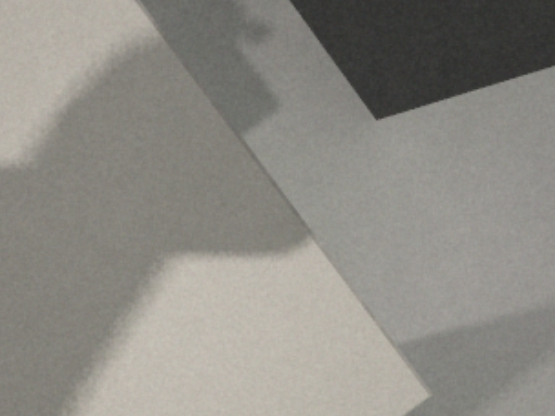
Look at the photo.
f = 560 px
Prompt: Checking: how far is pixel [519, 247] from my camera right now?
Options: 47.5 in | 73.5 in
Response: 47.5 in

Prompt: Check the photo: how much farther is pixel [502, 4] than pixel [227, 280]?
Options: 34.5 in | 16.5 in | 11.4 in | 23.9 in
Response: 16.5 in

Prompt: I need to know which is nearer the camera, pixel [141, 135] or pixel [451, 50].
Options: pixel [451, 50] | pixel [141, 135]
Response: pixel [141, 135]

Prompt: distance camera pixel [252, 28]
Options: 27.7 in | 42.7 in | 101.1 in | 65.7 in
Response: 42.7 in

Prompt: Is pixel [148, 185] more than 20 in from where the picture was taken?
Options: Yes | No
Response: No

